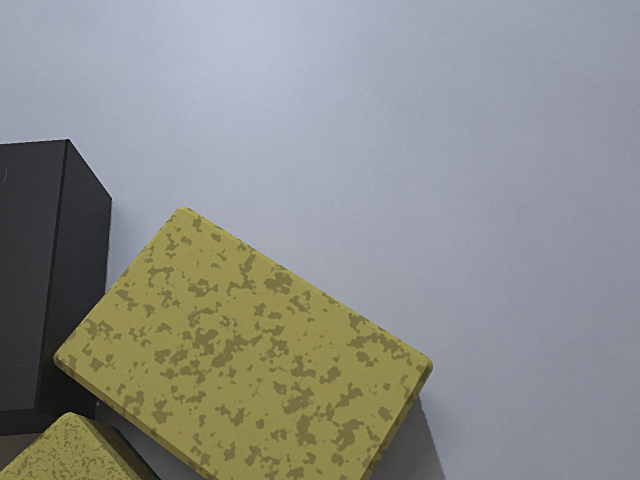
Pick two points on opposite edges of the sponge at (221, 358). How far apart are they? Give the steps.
True size ≈ 9.4 cm
Opposite edges: (110, 289), (380, 457)
Size in pixels = √((380 - 110)² + (457 - 289)²) = 318 px
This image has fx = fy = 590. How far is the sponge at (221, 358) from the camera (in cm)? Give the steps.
Distance = focal length × true size / size in pixels = 590 × 9.4 / 318 = 17.4 cm
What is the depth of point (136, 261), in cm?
18.5
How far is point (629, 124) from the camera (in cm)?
24.8
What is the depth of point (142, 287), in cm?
18.1
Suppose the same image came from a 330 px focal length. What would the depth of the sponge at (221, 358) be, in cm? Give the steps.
Distance = focal length × true size / size in pixels = 330 × 9.4 / 318 = 9.8 cm
